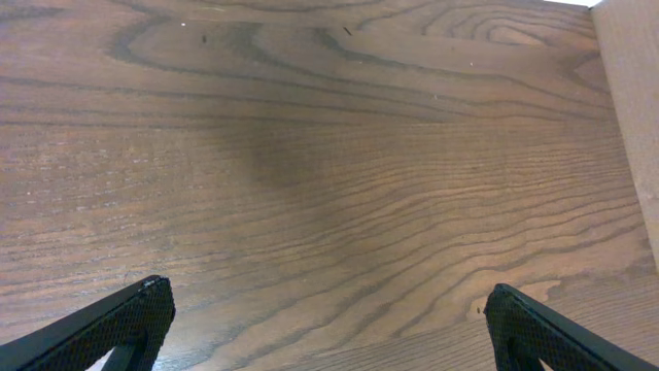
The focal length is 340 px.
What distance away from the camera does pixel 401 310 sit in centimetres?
29.0

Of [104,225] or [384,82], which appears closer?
[104,225]

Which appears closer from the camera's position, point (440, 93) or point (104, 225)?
point (104, 225)

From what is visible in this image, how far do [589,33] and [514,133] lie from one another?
0.21 meters

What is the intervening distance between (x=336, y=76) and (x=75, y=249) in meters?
0.25

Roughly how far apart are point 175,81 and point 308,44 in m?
0.12

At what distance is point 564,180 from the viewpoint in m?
0.38

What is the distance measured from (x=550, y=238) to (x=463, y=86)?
18.8 cm

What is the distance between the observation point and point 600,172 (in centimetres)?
39.7

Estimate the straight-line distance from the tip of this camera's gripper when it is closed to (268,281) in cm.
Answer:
17.8

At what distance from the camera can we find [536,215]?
355 millimetres

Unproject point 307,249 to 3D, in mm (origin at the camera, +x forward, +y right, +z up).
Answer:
(275, -16, -54)

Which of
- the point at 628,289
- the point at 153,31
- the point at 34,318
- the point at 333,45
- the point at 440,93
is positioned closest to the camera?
the point at 34,318

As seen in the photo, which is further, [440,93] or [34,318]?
[440,93]

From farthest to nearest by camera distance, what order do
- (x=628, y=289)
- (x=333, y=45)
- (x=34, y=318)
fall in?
(x=628, y=289) > (x=333, y=45) > (x=34, y=318)

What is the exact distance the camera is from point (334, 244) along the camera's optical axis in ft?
0.93

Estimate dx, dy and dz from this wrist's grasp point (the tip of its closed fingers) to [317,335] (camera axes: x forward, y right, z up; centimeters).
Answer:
(17.1, -0.7, -8.6)

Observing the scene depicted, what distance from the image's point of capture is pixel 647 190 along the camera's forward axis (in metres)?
0.40

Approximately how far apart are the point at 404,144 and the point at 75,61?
27.7 centimetres

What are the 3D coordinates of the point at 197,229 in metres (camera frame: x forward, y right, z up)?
(0.253, -0.098, -0.034)

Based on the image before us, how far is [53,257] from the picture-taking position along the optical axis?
0.22m

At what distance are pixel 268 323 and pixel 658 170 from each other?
47.3 centimetres

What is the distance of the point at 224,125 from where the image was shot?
27.3 centimetres

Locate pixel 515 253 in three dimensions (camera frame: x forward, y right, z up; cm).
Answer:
(33.8, 19.2, -7.0)

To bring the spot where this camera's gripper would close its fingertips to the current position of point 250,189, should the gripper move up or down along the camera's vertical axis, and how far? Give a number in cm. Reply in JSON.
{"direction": "up", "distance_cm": 3.1}

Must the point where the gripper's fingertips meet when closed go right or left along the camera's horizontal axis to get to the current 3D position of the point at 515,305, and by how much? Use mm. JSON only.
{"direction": "right", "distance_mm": 47}

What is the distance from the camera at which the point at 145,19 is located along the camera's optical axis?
0.27 m
